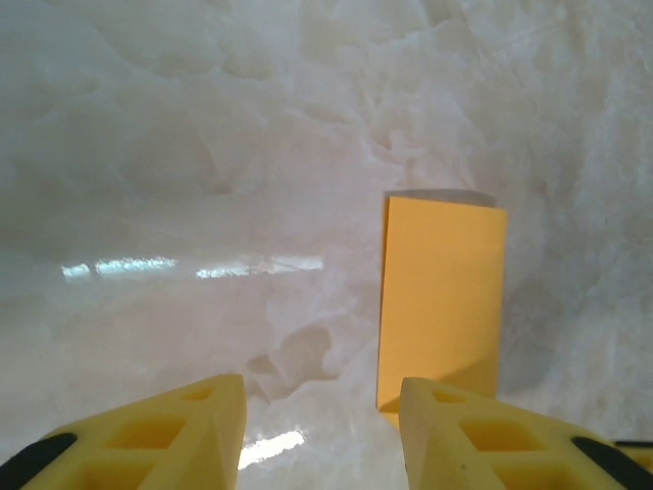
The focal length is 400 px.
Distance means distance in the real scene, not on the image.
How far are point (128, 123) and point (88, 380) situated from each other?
8.2cm

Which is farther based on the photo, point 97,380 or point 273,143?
point 273,143

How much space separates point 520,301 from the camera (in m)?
0.269

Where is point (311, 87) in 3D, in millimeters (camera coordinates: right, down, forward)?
(-3, -67, 166)

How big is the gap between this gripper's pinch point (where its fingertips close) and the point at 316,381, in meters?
0.083

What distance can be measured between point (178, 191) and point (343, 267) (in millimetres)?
78

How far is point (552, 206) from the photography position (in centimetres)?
28.9

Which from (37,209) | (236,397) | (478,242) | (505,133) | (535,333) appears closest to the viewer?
(236,397)

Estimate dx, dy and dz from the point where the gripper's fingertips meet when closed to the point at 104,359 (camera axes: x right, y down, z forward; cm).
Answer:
(-6.9, 0.1, 3.2)

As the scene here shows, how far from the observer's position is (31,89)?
0.369 feet

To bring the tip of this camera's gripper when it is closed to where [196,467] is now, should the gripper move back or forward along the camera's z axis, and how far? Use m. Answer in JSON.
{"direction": "back", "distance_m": 0.033}

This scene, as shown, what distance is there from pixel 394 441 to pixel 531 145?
208 mm

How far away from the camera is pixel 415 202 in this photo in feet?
0.664

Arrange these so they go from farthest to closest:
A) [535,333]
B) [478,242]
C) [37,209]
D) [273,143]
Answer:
[535,333]
[478,242]
[273,143]
[37,209]

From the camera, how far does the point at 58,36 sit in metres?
0.116

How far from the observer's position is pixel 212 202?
0.144 metres

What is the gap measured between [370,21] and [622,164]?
312mm

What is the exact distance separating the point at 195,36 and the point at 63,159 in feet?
0.200

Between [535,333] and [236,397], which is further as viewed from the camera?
[535,333]

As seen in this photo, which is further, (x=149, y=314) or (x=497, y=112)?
(x=497, y=112)

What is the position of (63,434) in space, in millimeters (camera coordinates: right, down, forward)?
(-41, 30, 63)

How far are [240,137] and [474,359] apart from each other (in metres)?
0.182

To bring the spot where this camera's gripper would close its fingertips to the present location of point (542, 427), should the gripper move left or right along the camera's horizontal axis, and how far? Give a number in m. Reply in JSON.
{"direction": "right", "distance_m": 0.036}

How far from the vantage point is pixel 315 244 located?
170 mm

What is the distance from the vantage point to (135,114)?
128mm

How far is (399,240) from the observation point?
7.77 inches

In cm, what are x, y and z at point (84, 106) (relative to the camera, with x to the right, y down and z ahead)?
(-7.1, -4.3, 12.0)
